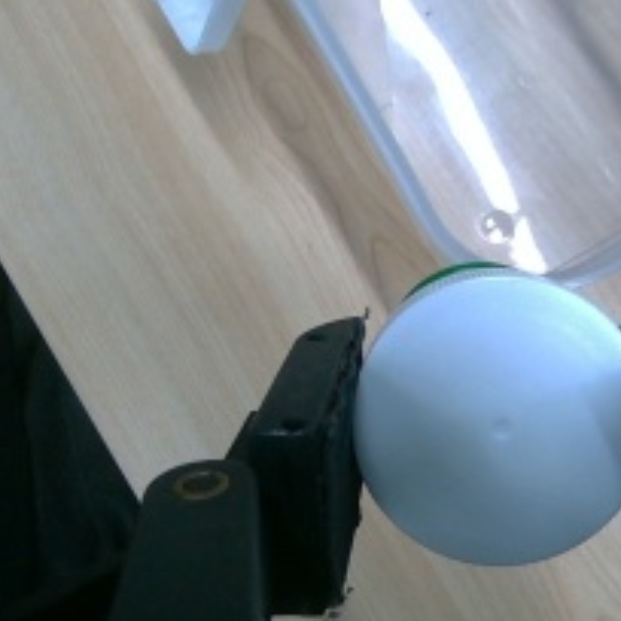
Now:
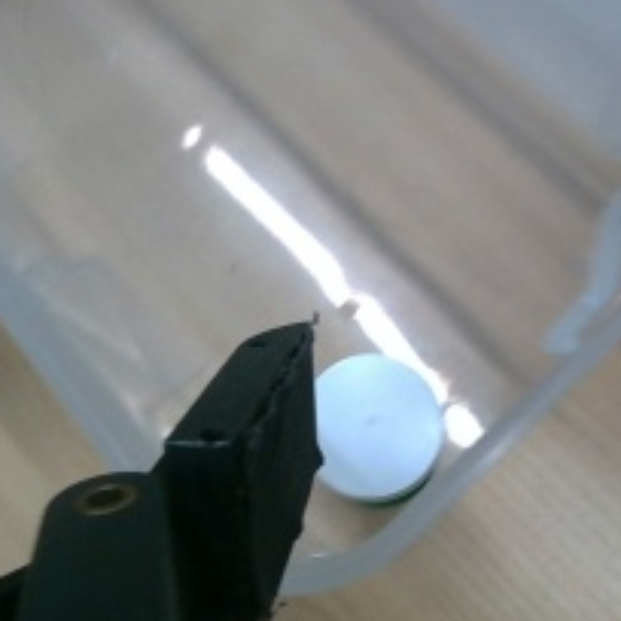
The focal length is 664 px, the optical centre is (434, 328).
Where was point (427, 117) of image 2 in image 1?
out of view
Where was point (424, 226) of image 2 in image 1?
[616, 11]
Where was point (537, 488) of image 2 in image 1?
out of view
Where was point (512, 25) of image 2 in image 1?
out of view
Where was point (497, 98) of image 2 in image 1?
out of view
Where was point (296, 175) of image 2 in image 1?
out of view
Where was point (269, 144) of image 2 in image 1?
out of view
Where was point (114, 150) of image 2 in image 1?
out of view
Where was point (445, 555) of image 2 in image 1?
hidden
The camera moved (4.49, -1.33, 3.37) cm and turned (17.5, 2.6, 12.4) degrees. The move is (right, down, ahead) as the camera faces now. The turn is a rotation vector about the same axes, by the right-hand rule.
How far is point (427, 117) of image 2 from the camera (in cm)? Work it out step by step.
Same point in image 1: out of view, so can't triangulate
Depth ≈ 28.3 cm
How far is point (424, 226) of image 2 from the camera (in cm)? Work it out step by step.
Same point in image 1: (616, 11)
Lens distortion: small
Without the rotation = (616, 11) rotated by (-17.5, -2.6, -12.4) degrees = (524, 210)
Parallax in x = 524 − 424 = 100 px
Pixels from centre = 524 − 434 = 90 px
Depth = (focal length × move right − pixels from centre × move ahead) / parallax = (664 × 4.49 − 90 × 3.37) / 100 = (2981.36 − 303.3) / 100 = 2678.06 / 100 = 26.8 cm
